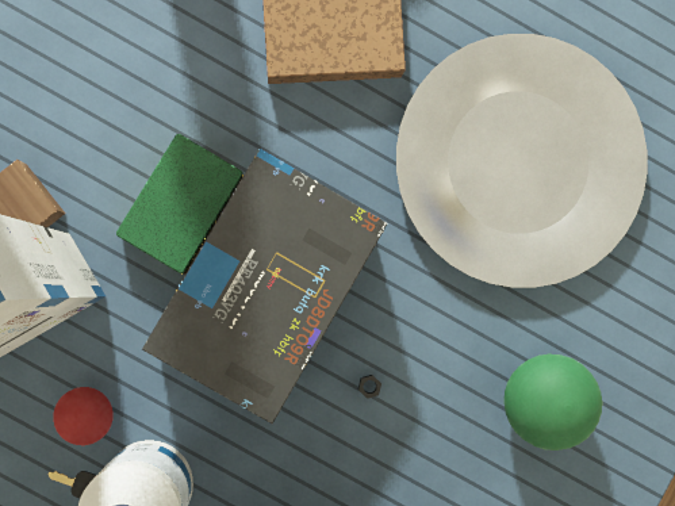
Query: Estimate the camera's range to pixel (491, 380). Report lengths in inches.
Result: 27.5 inches or so.
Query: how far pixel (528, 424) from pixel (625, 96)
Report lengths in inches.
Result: I get 10.5 inches.
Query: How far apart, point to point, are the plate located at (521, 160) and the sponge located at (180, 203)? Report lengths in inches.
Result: It comes to 10.5 inches.
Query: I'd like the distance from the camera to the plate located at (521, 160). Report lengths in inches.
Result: I'd say 27.7 inches.
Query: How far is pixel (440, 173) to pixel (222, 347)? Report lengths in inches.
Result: Roughly 8.8 inches in a straight line.
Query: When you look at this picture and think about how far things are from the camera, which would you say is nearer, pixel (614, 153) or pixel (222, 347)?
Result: Pixel (222, 347) sits closer.
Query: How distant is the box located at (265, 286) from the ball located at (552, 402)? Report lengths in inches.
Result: It comes to 8.6 inches.
